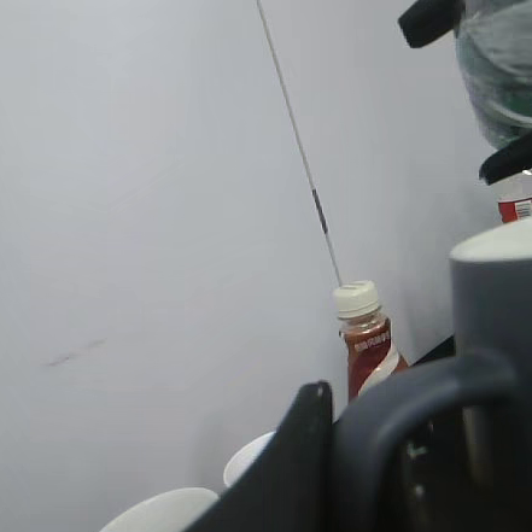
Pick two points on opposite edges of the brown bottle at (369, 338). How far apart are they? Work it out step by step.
Physical span ≈ 3.5 cm
Edge pixels: (344, 342), (392, 335)
Apparent span = √((392 − 344)² + (342 − 335)²) = 49 px
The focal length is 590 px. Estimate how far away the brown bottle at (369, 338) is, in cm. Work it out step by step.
Distance from the camera = focal length × physical span / apparent span = 590 × 3.5 / 49 = 42.1 cm
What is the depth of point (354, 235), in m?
0.65
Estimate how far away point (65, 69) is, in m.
0.45
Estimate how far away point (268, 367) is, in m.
0.56
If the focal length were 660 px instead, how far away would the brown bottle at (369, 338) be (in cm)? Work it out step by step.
Distance from the camera = focal length × physical span / apparent span = 660 × 3.5 / 49 = 47.1 cm
